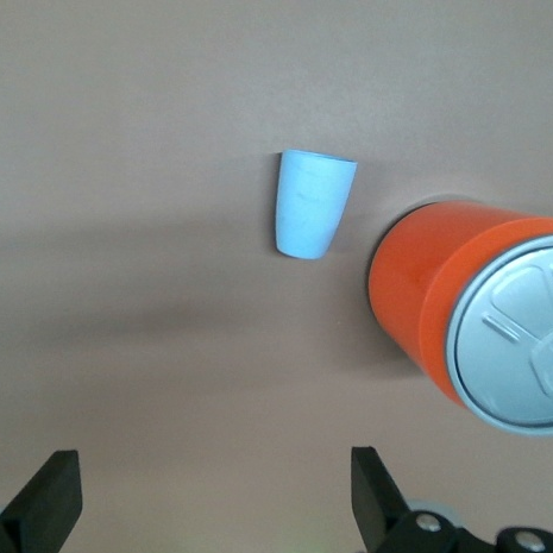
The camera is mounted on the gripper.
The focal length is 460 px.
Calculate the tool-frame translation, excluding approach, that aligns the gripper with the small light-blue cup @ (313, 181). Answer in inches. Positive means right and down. (3.1, -5.1)
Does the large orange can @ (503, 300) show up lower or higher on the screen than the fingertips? higher
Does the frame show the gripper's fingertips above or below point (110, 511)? above
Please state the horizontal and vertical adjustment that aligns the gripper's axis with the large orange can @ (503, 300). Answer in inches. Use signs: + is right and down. (8.1, -1.1)
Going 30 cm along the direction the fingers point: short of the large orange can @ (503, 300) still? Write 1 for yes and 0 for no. 0
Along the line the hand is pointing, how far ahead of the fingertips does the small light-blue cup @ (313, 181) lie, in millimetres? 302
